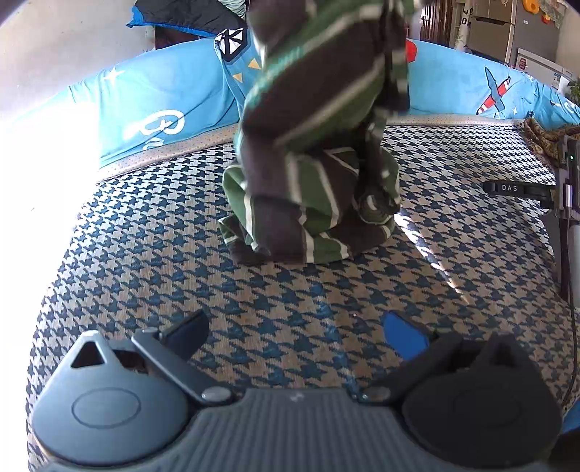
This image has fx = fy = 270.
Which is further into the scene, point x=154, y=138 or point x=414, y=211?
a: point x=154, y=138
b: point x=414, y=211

a

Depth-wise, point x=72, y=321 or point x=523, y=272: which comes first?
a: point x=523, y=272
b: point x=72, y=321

b

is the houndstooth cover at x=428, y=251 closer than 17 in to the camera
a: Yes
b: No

a

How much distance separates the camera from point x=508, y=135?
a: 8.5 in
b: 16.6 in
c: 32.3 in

b

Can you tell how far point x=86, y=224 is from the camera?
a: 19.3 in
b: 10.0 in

b

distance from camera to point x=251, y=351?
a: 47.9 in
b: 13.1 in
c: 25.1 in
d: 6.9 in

d

